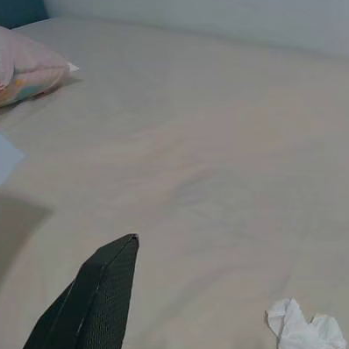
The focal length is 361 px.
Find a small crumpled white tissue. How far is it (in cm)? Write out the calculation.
Position in the image: (305, 330)
Opposite edges: (276, 340), (332, 317)
Span in pixels = sqrt((332 - 276)^2 + (340 - 317)^2) = 61 px
True span ≈ 5.5 cm
Distance from the camera = focal length * true span / span in pixels = 361 * 5.5 / 61 = 32.5 cm
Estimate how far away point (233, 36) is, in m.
0.889
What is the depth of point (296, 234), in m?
0.413
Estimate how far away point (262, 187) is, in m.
0.479
